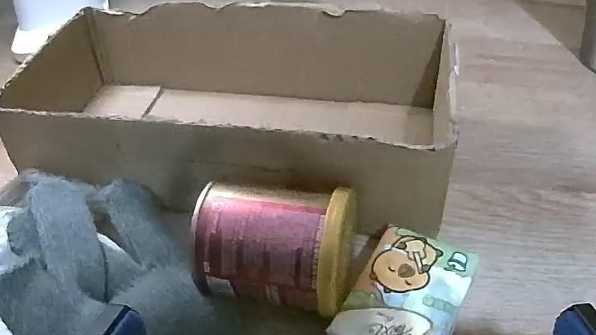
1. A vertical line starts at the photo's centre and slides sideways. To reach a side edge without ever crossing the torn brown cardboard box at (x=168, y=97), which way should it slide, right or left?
right
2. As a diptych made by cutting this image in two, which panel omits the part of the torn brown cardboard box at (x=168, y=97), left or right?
right
